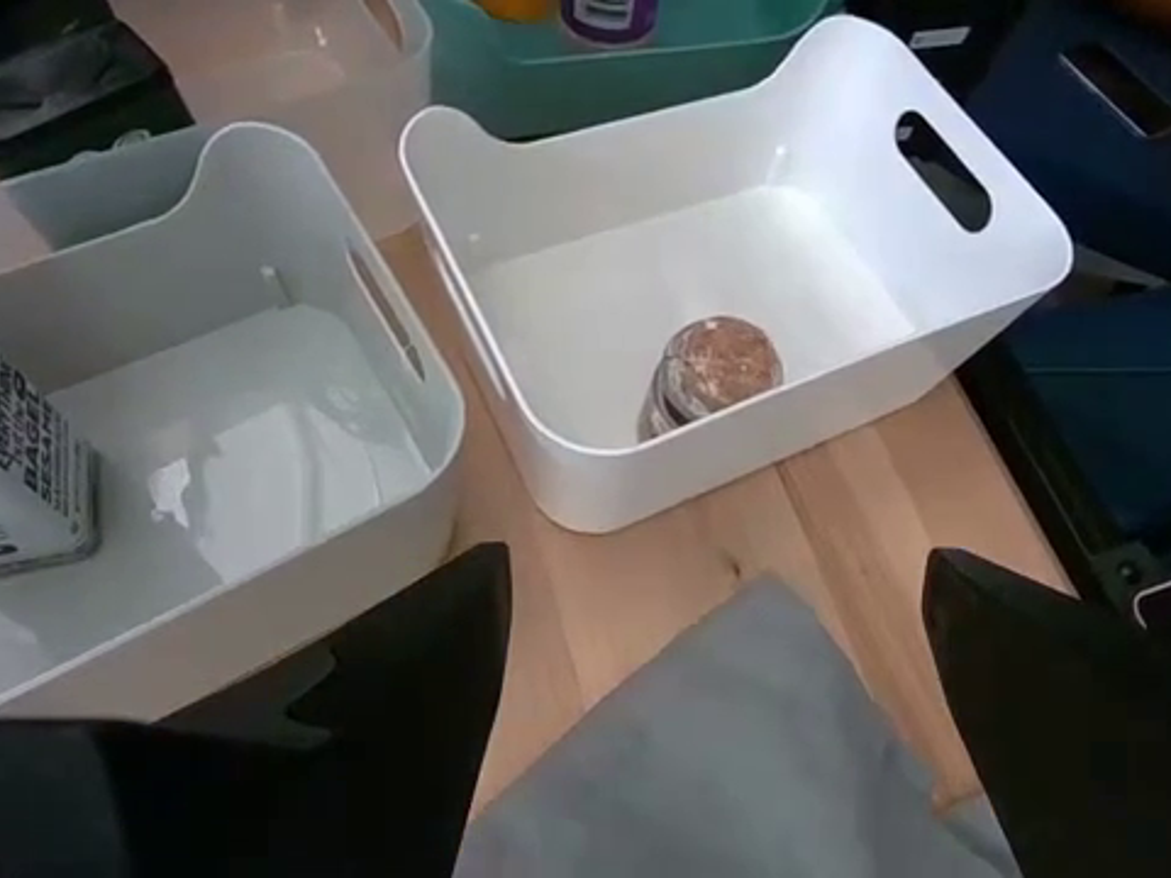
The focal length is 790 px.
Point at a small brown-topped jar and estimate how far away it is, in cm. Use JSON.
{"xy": [720, 367], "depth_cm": 24.6}
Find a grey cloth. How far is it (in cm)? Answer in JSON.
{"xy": [735, 771], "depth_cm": 23.3}
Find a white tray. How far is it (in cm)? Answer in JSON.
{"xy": [215, 330], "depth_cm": 29.1}
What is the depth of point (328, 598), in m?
0.213
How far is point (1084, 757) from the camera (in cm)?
7.2
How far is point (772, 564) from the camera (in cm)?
28.4
